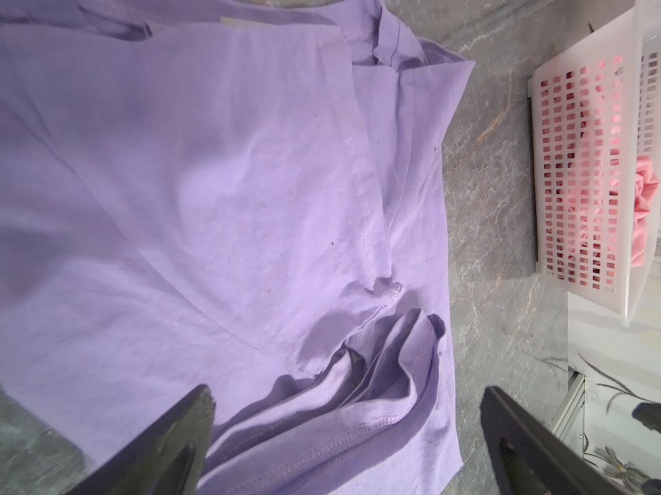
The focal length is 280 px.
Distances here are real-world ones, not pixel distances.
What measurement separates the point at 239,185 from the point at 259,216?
19 mm

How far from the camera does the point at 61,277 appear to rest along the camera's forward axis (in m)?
0.12

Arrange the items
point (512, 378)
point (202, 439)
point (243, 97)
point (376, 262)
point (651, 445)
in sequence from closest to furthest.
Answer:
point (202, 439)
point (243, 97)
point (376, 262)
point (512, 378)
point (651, 445)

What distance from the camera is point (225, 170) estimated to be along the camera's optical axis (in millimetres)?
151

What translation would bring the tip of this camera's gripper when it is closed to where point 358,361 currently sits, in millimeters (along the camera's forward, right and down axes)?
(124, 18, 35)

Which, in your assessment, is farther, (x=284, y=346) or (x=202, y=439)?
(x=284, y=346)

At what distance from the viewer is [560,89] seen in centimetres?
31.3

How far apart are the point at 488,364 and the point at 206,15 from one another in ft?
1.42

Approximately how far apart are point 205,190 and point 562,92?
39.9cm

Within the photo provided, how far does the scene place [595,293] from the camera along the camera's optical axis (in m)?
0.34

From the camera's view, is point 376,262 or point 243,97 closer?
point 243,97

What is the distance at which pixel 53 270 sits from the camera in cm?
12.1

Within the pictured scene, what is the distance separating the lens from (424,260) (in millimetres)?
251

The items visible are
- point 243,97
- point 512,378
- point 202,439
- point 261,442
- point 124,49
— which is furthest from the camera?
point 512,378

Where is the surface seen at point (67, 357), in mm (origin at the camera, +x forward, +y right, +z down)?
(127, -114, 45)

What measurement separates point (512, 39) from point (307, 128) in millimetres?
314

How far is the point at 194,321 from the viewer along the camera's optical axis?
0.15 metres

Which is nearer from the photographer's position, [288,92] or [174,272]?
[174,272]

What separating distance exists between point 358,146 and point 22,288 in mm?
185

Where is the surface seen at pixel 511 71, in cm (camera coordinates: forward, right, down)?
(32.0, 21.7, -19.8)

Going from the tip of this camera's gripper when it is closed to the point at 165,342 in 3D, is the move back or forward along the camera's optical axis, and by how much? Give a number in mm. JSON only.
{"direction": "forward", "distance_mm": 49}

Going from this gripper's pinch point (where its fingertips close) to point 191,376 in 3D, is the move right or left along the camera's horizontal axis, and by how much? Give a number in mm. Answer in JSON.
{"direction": "left", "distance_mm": 78}

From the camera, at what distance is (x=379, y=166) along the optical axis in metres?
0.21

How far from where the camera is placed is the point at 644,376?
0.52m

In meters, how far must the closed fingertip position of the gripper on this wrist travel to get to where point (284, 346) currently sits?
0.09

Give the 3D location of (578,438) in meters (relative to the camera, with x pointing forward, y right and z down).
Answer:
(0.632, 0.588, 0.425)

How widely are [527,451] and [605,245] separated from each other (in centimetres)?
37.5
